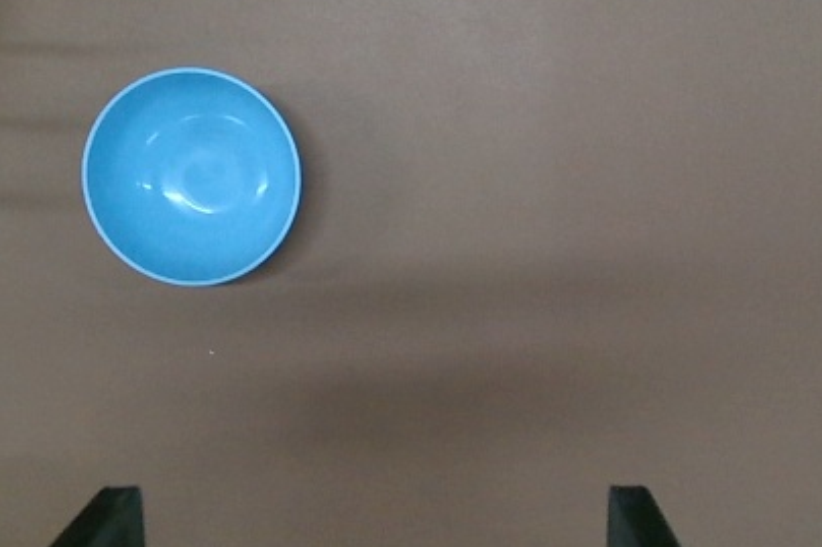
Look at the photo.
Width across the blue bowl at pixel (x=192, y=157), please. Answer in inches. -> 5.2
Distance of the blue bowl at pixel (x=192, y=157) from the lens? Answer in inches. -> 20.4
